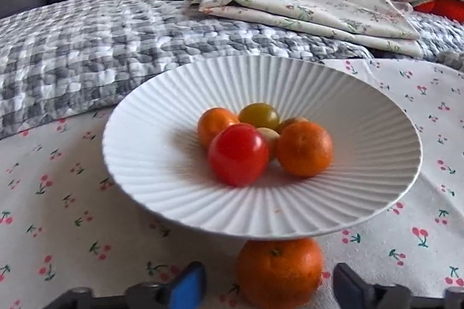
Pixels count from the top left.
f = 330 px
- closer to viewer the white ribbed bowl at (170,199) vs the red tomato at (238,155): the white ribbed bowl
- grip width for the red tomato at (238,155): 3.8 centimeters
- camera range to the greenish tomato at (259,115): 23.7 centimeters
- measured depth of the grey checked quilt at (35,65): 25.0 centimeters
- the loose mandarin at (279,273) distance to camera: 14.1 centimeters
